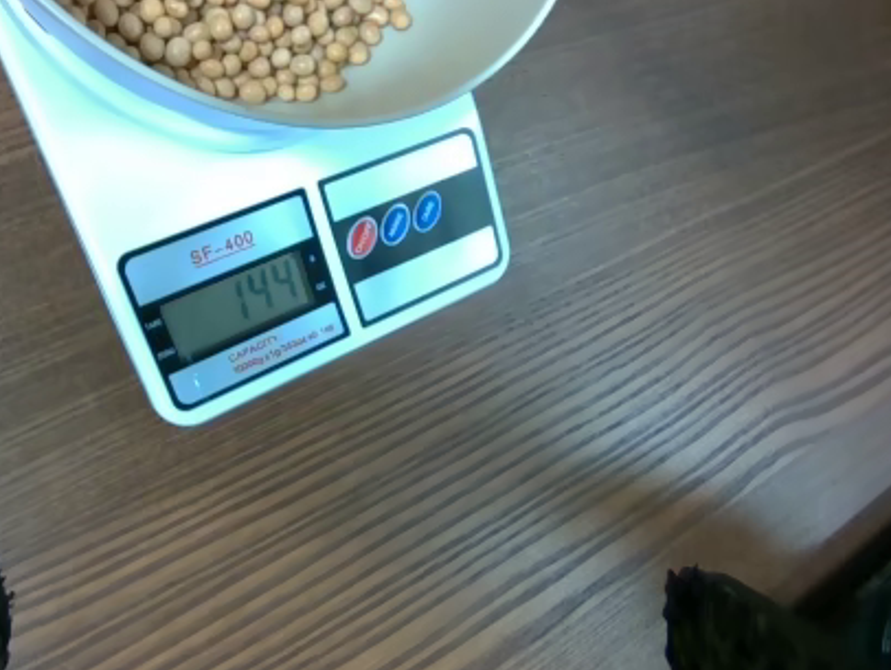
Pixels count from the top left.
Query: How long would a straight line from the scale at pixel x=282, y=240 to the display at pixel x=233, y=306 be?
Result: Roughly 28 mm.
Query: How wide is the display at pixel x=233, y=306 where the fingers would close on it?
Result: Roughly 20 mm.
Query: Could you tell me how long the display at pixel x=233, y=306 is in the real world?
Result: Roughly 50 mm.
